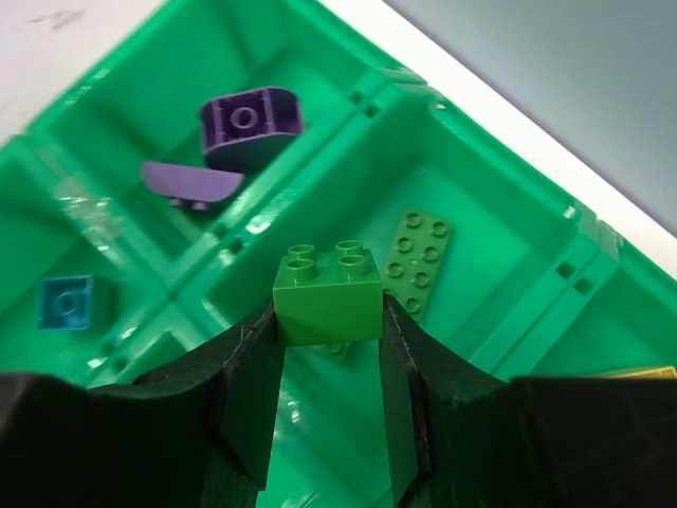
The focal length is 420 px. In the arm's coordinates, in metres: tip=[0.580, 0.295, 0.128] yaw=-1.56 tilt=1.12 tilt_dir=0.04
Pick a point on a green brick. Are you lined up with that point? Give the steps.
Green brick: pixel (328, 291)
Where the gripper would land if lowered vertically: (331, 303)
Gap right in the image ≈ 0.002 m
Gap up in the image ≈ 0.000 m
Image right, in the arm's axes = (cos(yaw), sin(yaw)) = (cos(-1.56), sin(-1.56)) = (0.011, -1.000)
Image up, in the arm's axes = (-sin(yaw), cos(yaw)) = (1.000, 0.011)
Move = gap right * image right + gap up * image up = 0.002 * (0.011, -1.000) + 0.000 * (1.000, 0.011) = (0.000, -0.002) m
Goal = tip + move = (0.580, 0.295) + (0.000, -0.002) = (0.580, 0.293) m
Distance to move = sqrt(0.000^2 + (-0.002)^2) = 0.002 m
Lined up (within 0.02 m)? 0.002 < 0.02, so yes
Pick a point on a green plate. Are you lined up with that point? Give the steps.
Green plate: pixel (420, 259)
Where the gripper would land if lowered vertically: (331, 303)
Gap right in the image ≈ 0.042 m
Gap up in the image ≈ 0.037 m
Image right, in the arm's axes = (cos(yaw), sin(yaw)) = (cos(-1.56), sin(-1.56)) = (0.011, -1.000)
Image up, in the arm's axes = (-sin(yaw), cos(yaw)) = (1.000, 0.011)
Move = gap right * image right + gap up * image up = 0.042 * (0.011, -1.000) + 0.037 * (1.000, 0.011) = (0.037, -0.042) m
Goal = tip + move = (0.580, 0.295) + (0.037, -0.042) = (0.617, 0.253) m
Distance to move = sqrt(0.037^2 + (-0.042)^2) = 0.056 m
Lined up (within 0.02 m)? 0.056 >= 0.02, so no
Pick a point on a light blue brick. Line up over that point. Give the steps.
Light blue brick: pixel (69, 304)
Where the gripper would land if lowered vertically: (331, 303)
Gap right in the image ≈ -0.167 m
Gap up in the image ≈ 0.010 m
Image right, in the arm's axes = (cos(yaw), sin(yaw)) = (cos(-1.56), sin(-1.56)) = (0.011, -1.000)
Image up, in the arm's axes = (-sin(yaw), cos(yaw)) = (1.000, 0.011)
Move = gap right * image right + gap up * image up = -0.167 * (0.011, -1.000) + 0.010 * (1.000, 0.011) = (0.008, 0.167) m
Goal = tip + move = (0.580, 0.295) + (0.008, 0.167) = (0.588, 0.462) m
Distance to move = sqrt(0.008^2 + 0.167^2) = 0.167 m
Lined up already (within 0.02 m)? 0.167 >= 0.02, so no
